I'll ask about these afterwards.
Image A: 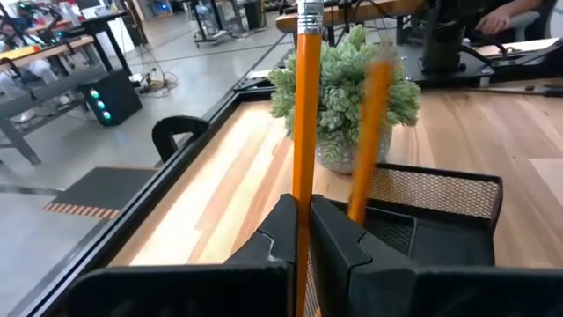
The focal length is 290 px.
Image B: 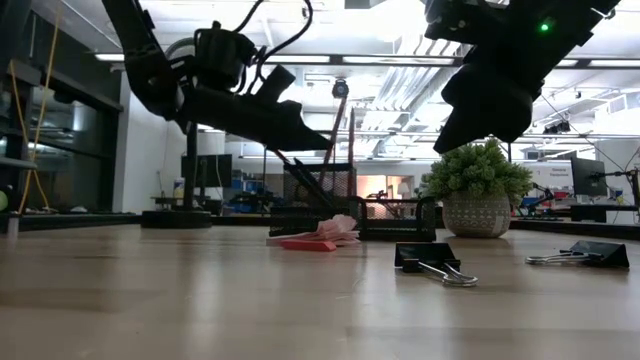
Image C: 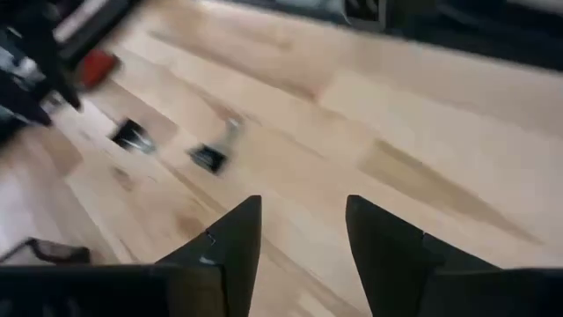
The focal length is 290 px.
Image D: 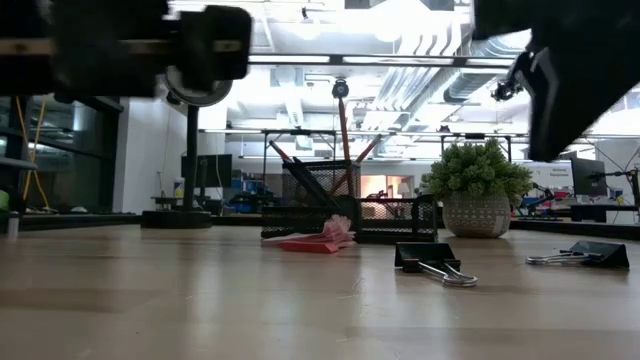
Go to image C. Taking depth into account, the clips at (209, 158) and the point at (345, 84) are six inches apart.
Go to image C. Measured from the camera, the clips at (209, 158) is eleven inches away.
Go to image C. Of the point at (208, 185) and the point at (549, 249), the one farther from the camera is the point at (208, 185).
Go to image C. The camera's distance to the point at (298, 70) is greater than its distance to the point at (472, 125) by three inches.
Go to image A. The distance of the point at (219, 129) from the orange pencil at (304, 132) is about seventeen inches.
